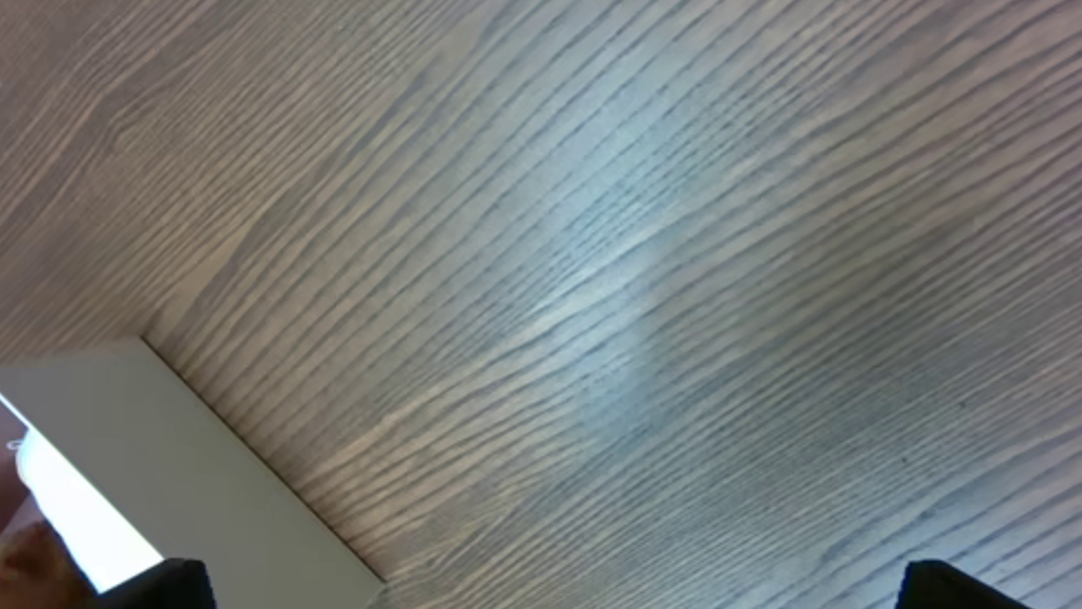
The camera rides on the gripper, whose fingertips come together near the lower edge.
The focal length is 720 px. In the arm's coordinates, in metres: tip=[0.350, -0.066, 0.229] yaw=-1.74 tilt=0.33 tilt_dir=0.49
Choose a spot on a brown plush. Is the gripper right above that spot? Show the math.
Brown plush: at (25, 587)
Spot straight below the gripper: (652, 328)
Gap right in the picture: about -0.303 m
Gap up in the picture: about -0.136 m
Picture right, in the arm's axes = (cos(yaw), sin(yaw)) = (cos(-1.74), sin(-1.74)) = (-0.168, -0.986)
Picture up, in the arm's axes = (-sin(yaw), cos(yaw)) = (0.986, -0.168)
Move = gap right * picture right + gap up * picture up = -0.303 * (-0.168, -0.986) + (-0.136) * (0.986, -0.168) = (-0.083, 0.322) m
Goal = tip + move = (0.350, -0.066) + (-0.083, 0.322) = (0.267, 0.256) m
Distance to move = sqrt((-0.083)^2 + 0.322^2) = 0.333 m
Lined up (within 0.02 m)? 0.333 >= 0.02, so no
